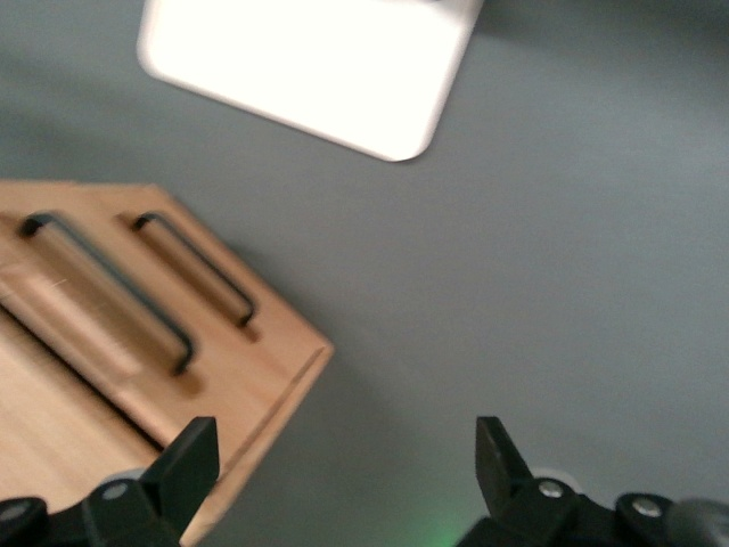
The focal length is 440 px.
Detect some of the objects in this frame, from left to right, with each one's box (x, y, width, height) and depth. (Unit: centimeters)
- wooden drawer box: [0, 181, 333, 364]; 35.2 cm
- white rectangular board: [138, 0, 345, 161]; 52.8 cm

